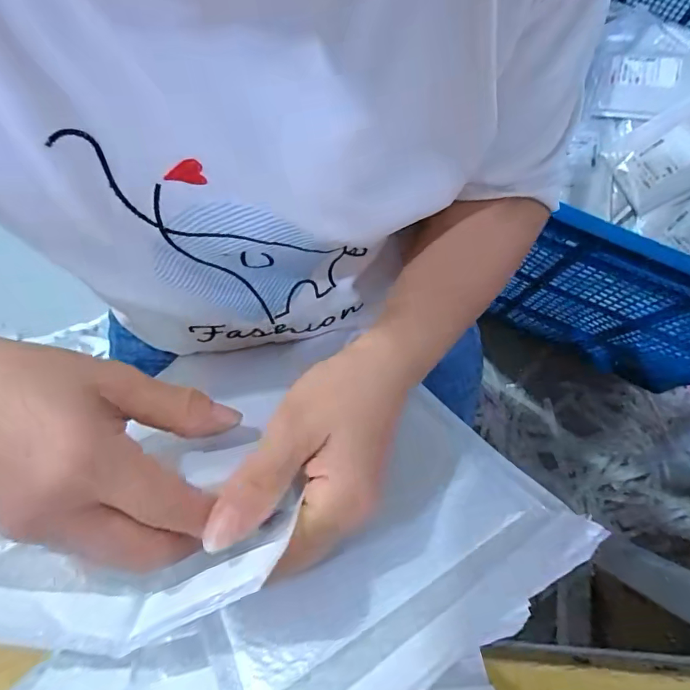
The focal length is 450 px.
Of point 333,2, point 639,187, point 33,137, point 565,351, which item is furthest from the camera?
point 565,351

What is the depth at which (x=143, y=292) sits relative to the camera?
30.4cm

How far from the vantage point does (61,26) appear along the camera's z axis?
176 millimetres

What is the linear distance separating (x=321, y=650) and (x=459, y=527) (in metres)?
0.09

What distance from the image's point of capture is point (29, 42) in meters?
0.18

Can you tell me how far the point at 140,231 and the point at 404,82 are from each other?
157mm

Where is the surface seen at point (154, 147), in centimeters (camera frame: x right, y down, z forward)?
(-9.0, -9.5, 21.6)

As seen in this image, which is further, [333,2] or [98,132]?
[98,132]

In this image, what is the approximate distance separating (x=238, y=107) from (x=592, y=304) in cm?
70.0

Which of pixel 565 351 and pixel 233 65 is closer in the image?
pixel 233 65

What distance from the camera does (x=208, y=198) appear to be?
9.35 inches

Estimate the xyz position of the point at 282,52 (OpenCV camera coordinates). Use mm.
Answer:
(-27, -126, 188)

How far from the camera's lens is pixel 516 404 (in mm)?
998

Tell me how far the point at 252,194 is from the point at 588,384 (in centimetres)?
100.1

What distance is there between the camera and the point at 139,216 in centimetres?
24.2

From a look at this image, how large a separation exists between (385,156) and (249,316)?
0.533 ft

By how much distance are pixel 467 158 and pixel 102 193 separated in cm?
19.4

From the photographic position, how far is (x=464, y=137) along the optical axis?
9.06 inches

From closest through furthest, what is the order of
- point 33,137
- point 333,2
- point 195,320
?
point 333,2, point 33,137, point 195,320

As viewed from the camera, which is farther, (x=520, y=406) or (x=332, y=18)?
(x=520, y=406)

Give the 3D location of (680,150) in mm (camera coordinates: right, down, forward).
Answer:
(633, -368, 771)

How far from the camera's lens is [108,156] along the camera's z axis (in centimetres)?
21.7

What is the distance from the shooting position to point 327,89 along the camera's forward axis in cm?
19.8
